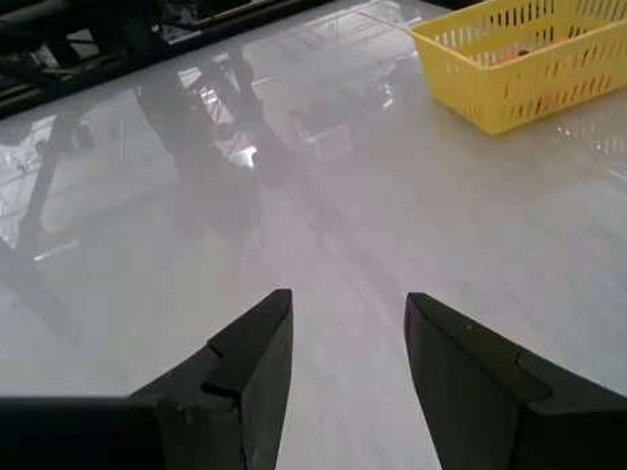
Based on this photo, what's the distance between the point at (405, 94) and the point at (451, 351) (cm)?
33.3 centimetres.
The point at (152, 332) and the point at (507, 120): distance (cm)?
26.9 centimetres.
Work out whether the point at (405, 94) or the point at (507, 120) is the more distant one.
The point at (405, 94).
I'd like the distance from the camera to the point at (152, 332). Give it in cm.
24.1 centimetres.
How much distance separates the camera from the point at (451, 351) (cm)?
7.8 centimetres.
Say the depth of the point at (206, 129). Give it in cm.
39.5 centimetres.
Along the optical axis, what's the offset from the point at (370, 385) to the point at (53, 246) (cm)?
11.5 centimetres.
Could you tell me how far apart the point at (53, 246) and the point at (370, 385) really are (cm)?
24.7 centimetres.
